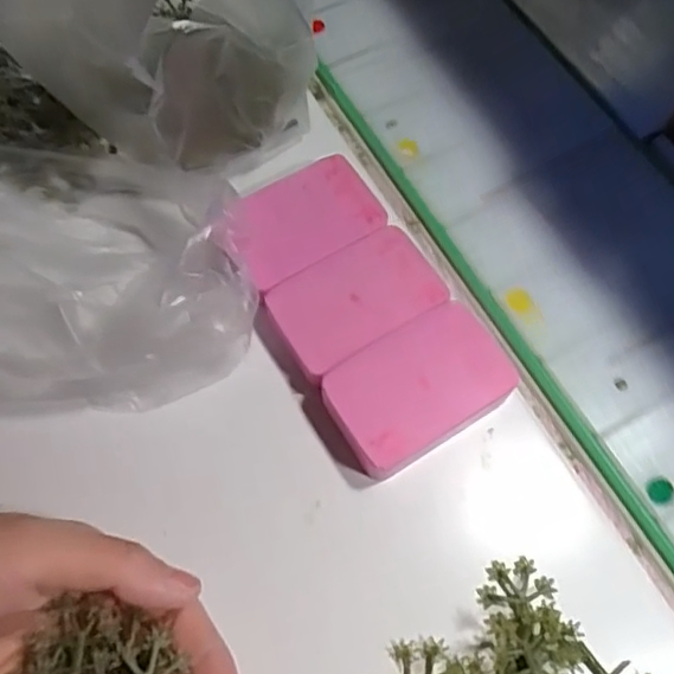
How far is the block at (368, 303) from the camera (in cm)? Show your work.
Opposite edges: (285, 343), (424, 256)
Physical size ~ 7.2 cm
Apparent size = sqrt((424 - 285)**2 + (343 - 256)**2) = 164 px
Focal length ~ 690 px
Distance = focal length * physical size / apparent size = 690 * 7.2 / 164 = 30.3 cm
